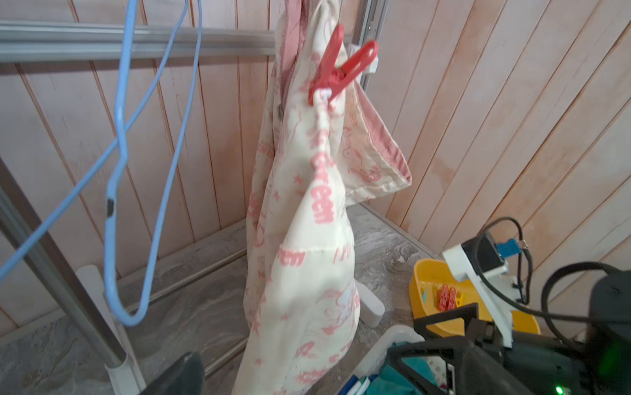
Give me the depth of the red clothespin at (340, 69). Use cm. No need to be exact. Format: JSON

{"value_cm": 18}

Between the surface at (82, 3) and the surface at (234, 208), which is nearer the lens? Format: JSON

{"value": "surface at (82, 3)"}

How much farther from the camera is the surface at (372, 245) than the surface at (151, 361)? Use cm. No need to be exact. Format: JSON

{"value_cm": 24}

The surface at (309, 291) — depth? Use cm. No need to be exact. Format: JSON

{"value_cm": 16}

Let me know the depth of the surface at (143, 131). Use cm. No need to be exact. Format: JSON

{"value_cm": 44}

Find the distance between the surface at (350, 258) and the camera. Use cm. No need to be exact. Format: JSON

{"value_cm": 17}

If you stretched a string from the red clothespin at (340, 69) straight to the surface at (151, 361), how long would it be? Use cm. No need to be exact. Format: JSON

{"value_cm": 48}

